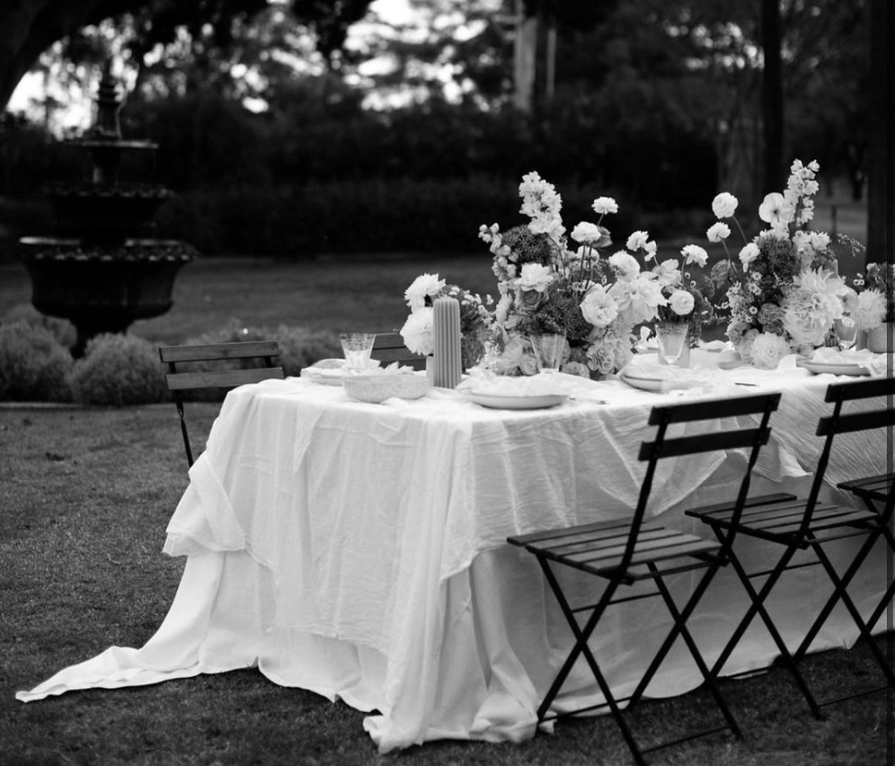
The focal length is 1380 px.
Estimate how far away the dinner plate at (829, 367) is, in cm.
549.2
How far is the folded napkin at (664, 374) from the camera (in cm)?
520.7
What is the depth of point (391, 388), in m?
4.691
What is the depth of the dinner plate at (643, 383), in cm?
502.3
